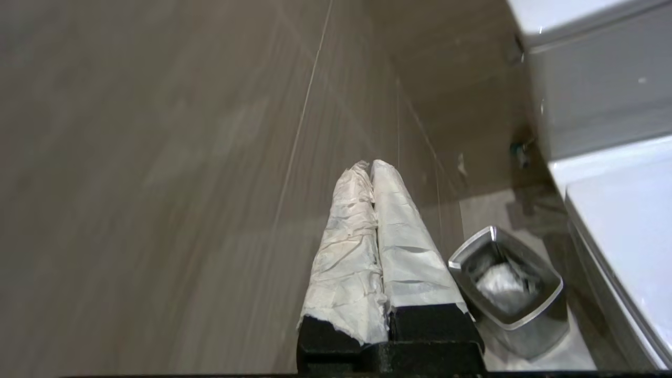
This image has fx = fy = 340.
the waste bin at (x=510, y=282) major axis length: 0.329 metres
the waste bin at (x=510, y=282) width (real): 0.186 metres
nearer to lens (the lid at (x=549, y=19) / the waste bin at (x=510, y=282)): the lid
